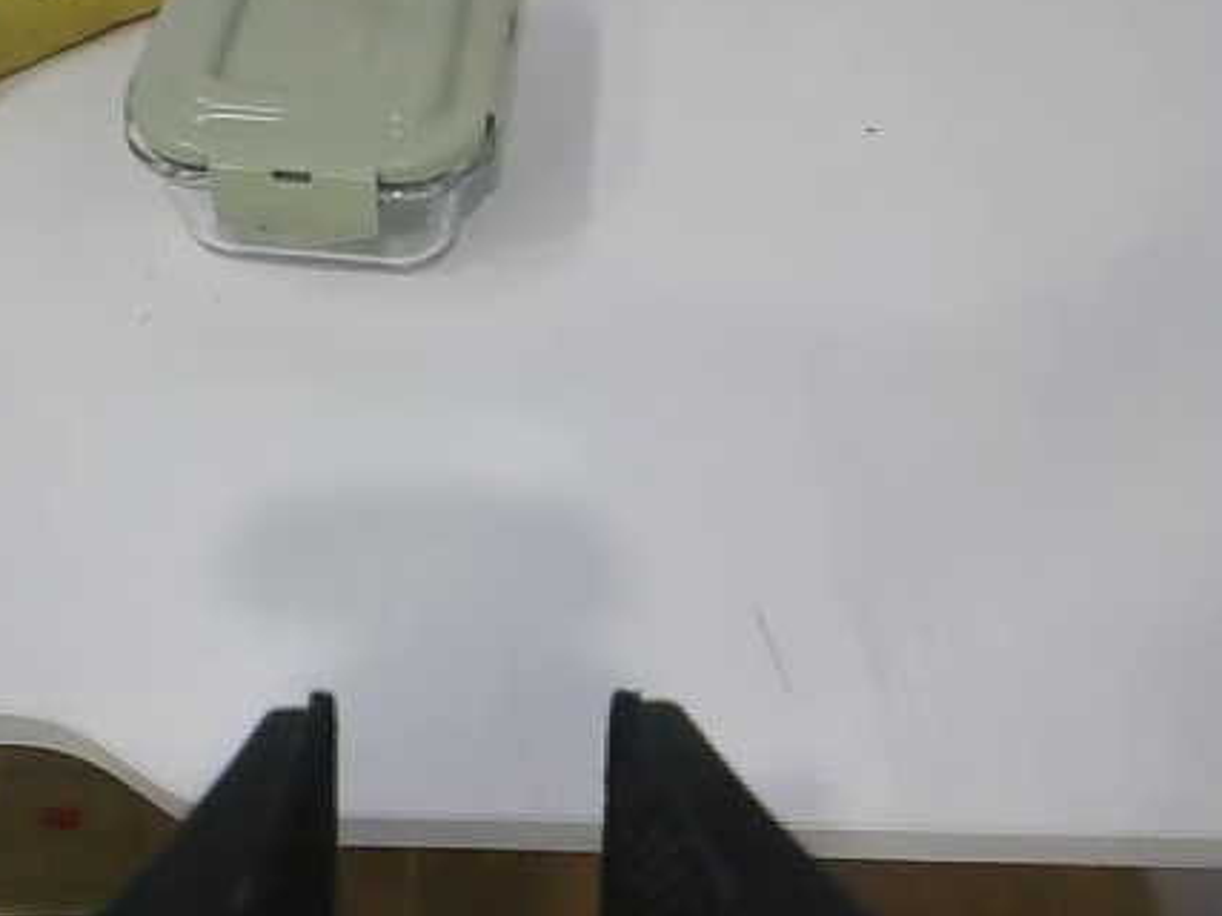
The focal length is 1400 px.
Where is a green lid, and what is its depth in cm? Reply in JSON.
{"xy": [330, 55], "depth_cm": 39.8}
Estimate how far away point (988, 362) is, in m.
0.41
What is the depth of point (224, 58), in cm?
39.5
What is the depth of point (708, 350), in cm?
41.4
